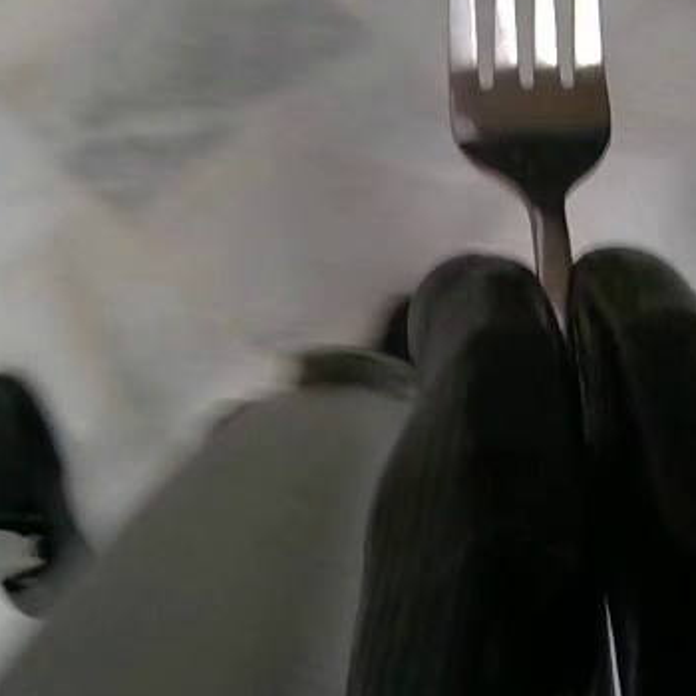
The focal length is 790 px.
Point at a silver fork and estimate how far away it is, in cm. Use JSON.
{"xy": [539, 126], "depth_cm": 11.6}
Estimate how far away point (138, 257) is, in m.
0.645
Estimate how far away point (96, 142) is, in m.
0.644
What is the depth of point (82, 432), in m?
0.651
